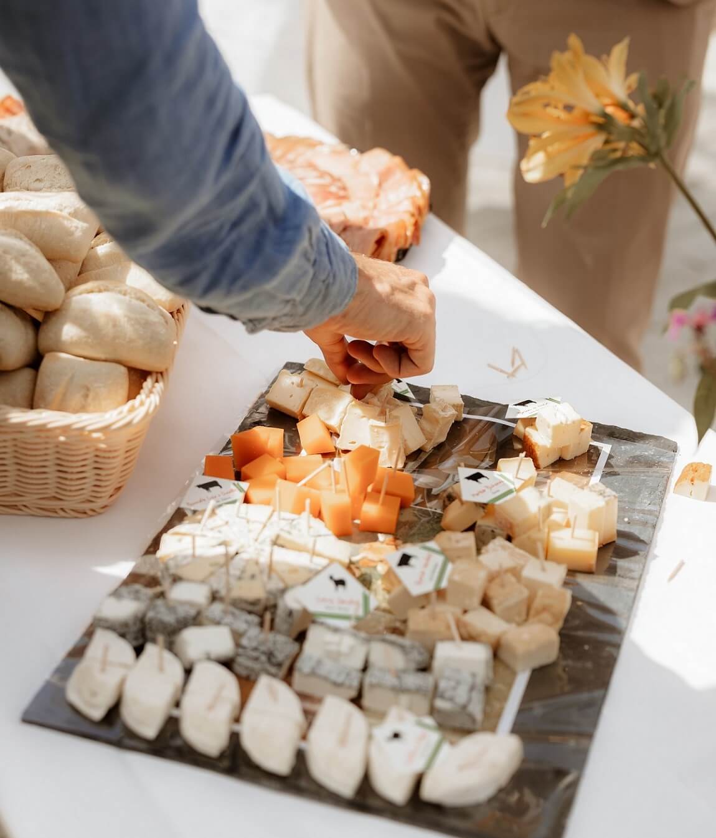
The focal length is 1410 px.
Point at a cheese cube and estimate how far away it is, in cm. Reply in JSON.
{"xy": [609, 512], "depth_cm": 83.0}
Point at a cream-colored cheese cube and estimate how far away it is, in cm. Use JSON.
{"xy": [529, 646], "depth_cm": 74.9}
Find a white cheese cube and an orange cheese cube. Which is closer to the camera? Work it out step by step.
White cheese cube: pixel (273, 726), depth ≈ 70.9 cm
Orange cheese cube: pixel (256, 444), depth ≈ 88.8 cm
Comparison: 70.9 < 88.8
Answer: white cheese cube
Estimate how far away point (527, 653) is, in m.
0.749
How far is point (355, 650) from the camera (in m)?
0.746
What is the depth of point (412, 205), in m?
1.113
